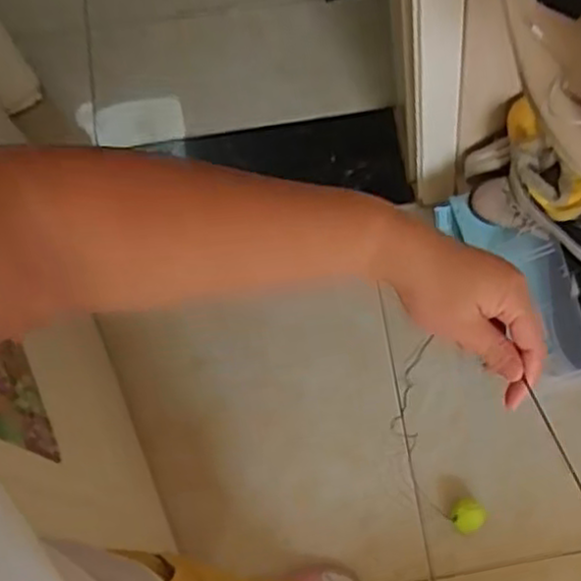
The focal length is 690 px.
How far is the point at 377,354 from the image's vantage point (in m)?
1.281

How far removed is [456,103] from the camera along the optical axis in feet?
4.278

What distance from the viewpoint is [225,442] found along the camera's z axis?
1.422 m

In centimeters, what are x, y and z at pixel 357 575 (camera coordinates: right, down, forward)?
(12.4, 54.2, 124.7)

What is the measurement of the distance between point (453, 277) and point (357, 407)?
0.941 metres

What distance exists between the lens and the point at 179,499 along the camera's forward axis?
142.8 cm

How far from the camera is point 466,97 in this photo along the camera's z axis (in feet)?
4.213

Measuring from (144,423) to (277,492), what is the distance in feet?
1.078

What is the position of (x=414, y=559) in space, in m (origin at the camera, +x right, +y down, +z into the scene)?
(0.227, 0.498, 1.202)

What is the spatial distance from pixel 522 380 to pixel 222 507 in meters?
1.100

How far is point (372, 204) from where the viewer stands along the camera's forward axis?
15.95 inches

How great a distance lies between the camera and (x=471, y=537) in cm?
119.3

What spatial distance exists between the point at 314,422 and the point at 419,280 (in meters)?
0.995

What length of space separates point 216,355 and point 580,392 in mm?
720

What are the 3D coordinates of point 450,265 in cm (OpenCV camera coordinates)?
(9.4, -1.4, 40.0)

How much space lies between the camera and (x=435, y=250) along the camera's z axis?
1.315 feet

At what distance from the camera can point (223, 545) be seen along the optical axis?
136.2 centimetres
